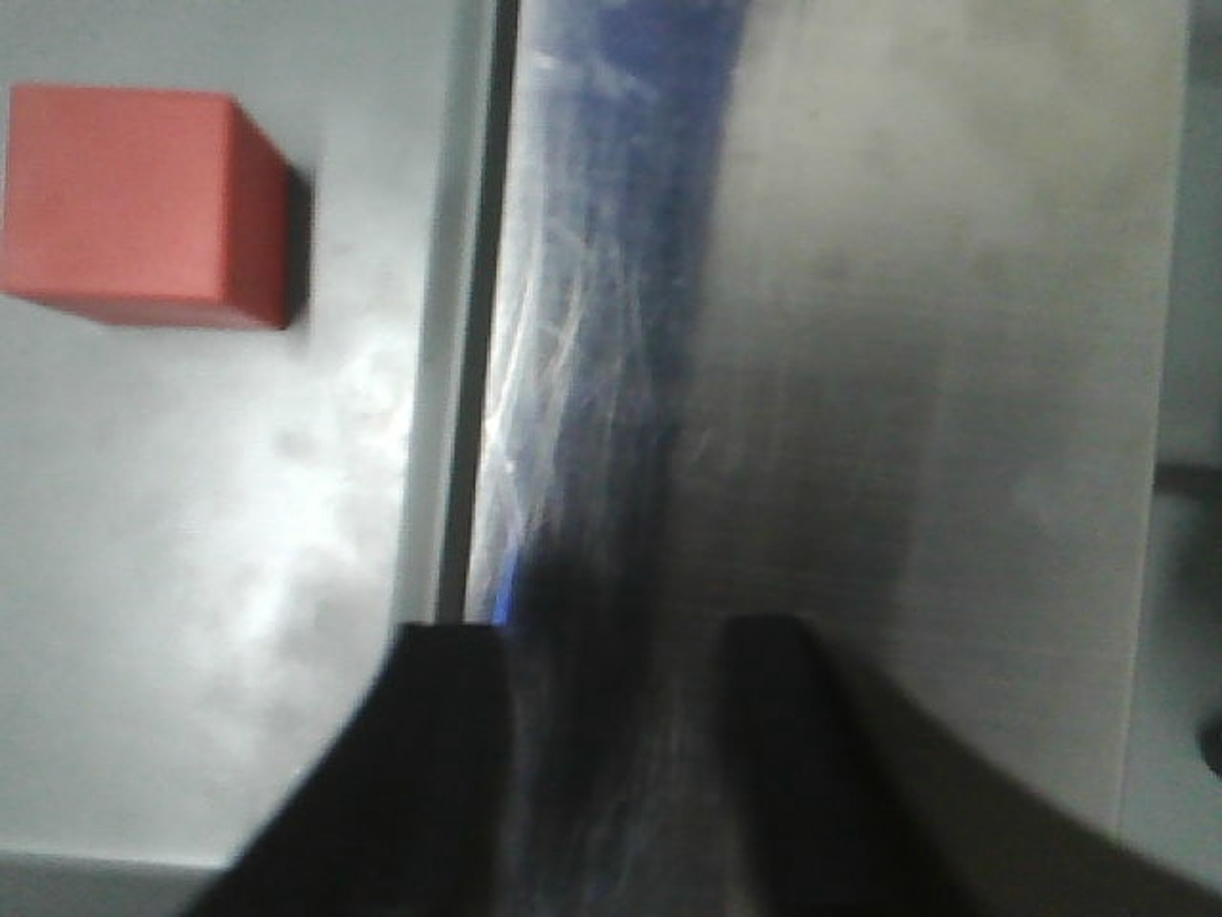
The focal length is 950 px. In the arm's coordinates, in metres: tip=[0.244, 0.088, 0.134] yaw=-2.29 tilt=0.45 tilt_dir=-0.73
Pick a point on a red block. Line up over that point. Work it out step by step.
Red block: at (144, 209)
Where the gripper would land: (600, 611)
Error right in the picture: about -0.069 m
Error up in the picture: about 0.064 m
Picture right, in the arm's axes = (cos(yaw), sin(yaw)) = (cos(-2.29), sin(-2.29)) = (-0.659, -0.752)
Picture up, in the arm's axes = (-sin(yaw), cos(yaw)) = (0.752, -0.659)
Move = error right * picture right + error up * picture up = -0.069 * (-0.659, -0.752) + 0.064 * (0.752, -0.659) = (0.094, 0.010) m
New position = tip + move = (0.244, 0.088) + (0.094, 0.010) = (0.338, 0.098) m
Length of the move = sqrt(0.094^2 + 0.010^2) = 0.095 m
Lined up before moving (within 0.02 m)? 0.095 >= 0.02, so no
